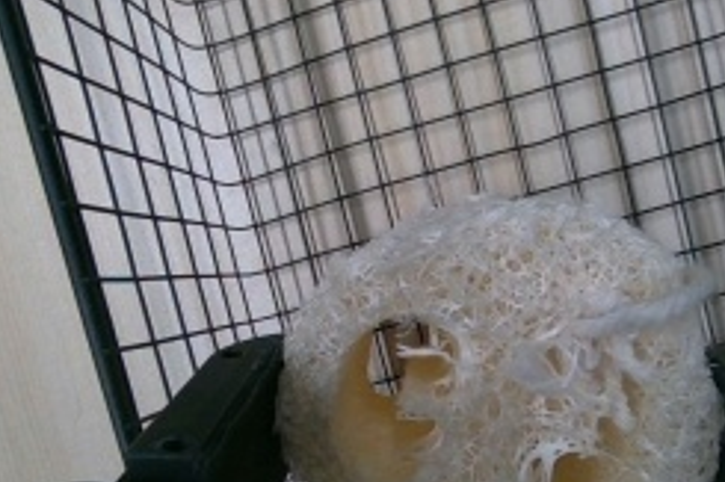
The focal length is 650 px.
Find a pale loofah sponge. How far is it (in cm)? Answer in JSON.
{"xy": [507, 471], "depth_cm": 7.3}
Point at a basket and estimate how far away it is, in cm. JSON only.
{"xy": [261, 113], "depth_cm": 18.4}
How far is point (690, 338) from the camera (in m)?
0.073
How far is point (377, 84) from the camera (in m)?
0.179
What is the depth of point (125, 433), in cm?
11.1
